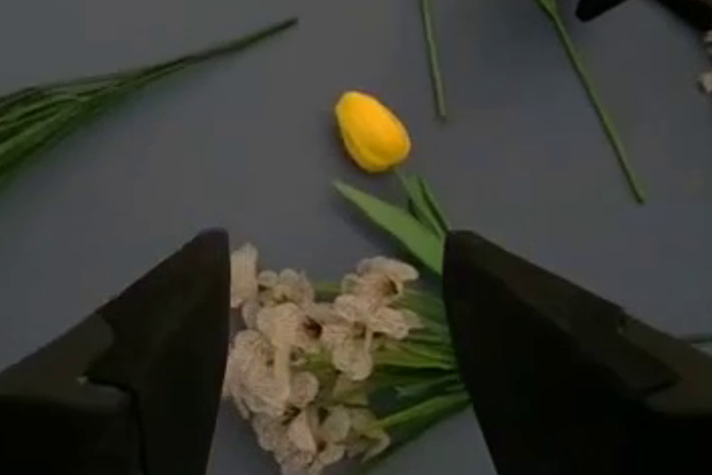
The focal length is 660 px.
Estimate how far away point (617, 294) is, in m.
0.393
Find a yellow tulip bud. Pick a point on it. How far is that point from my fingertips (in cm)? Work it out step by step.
Where the fingertips would meet: pixel (344, 266), depth ≈ 11.0 cm
Yellow tulip bud: pixel (375, 136), depth ≈ 35.8 cm
Ahead = object depth - fingertip depth = 35.8 - 11.0 = 24.8 cm
Right of the fingertips ≈ 4.0 cm
Down from the fingertips ≈ -2.8 cm
Total distance = √(ahead² + right² + down²) = √(24.8² + 4.0² + (-2.8)²) = 25.3 cm
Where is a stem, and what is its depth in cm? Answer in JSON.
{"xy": [569, 45], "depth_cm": 52.2}
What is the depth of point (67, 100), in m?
0.319
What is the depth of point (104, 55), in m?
0.356
